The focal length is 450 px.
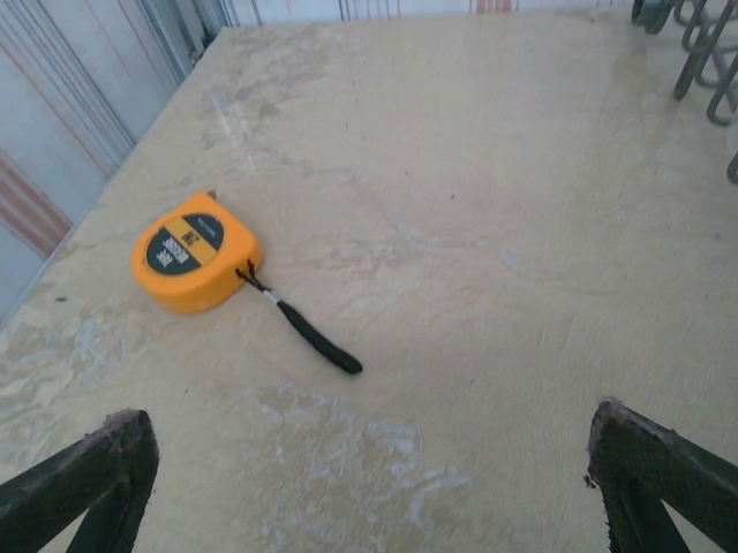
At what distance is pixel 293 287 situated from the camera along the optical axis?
0.226m

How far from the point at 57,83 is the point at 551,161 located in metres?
0.348

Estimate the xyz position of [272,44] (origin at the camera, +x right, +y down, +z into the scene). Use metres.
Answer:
(-0.079, -0.198, 0.386)

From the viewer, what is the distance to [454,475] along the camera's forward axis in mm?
164

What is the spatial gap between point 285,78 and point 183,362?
0.240m

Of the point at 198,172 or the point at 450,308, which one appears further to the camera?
the point at 198,172

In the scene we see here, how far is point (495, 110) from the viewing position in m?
0.289

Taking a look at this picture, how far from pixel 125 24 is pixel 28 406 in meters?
0.326

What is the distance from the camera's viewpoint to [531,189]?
244mm

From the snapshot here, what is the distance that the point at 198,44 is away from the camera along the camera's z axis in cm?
44.0

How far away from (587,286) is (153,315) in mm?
211

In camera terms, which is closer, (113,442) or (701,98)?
(113,442)

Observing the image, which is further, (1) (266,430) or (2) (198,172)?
(2) (198,172)

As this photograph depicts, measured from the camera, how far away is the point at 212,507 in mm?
169

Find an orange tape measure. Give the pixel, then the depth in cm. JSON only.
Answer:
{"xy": [194, 252], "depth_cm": 22.2}

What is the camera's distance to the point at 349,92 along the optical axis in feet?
1.064

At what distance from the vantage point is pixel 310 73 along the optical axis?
0.348 m

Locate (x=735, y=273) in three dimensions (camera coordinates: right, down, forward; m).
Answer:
(0.164, 0.000, 0.197)
